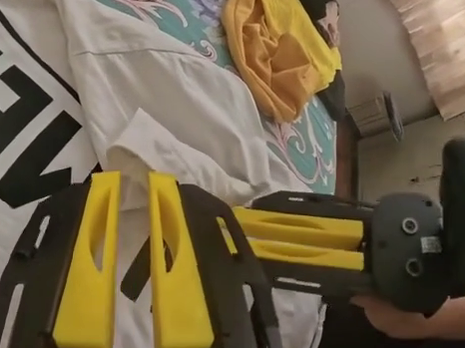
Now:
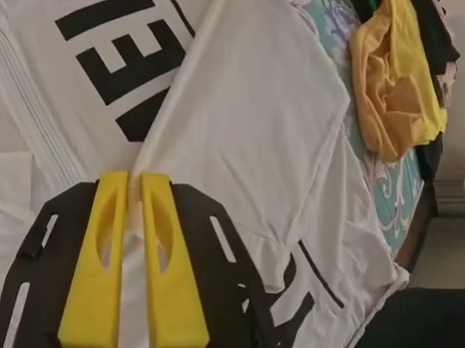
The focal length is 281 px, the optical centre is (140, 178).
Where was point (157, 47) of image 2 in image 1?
[14, 97]
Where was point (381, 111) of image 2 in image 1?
[266, 76]
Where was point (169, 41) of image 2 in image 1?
[26, 86]
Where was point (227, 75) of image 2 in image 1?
[95, 100]
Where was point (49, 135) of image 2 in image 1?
out of view
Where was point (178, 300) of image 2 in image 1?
moved
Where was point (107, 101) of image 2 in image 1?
out of view
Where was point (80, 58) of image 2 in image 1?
out of view
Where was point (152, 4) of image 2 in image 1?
out of view
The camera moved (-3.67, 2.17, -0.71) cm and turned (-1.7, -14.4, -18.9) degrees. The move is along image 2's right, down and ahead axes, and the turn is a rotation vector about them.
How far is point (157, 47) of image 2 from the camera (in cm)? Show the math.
Same point in image 1: (14, 97)
Lens distortion: too large to triangulate
Depth ≈ 23.5 cm
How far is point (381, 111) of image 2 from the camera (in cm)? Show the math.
Same point in image 1: (266, 76)
Lens distortion: too large to triangulate
Depth ≈ 31.5 cm
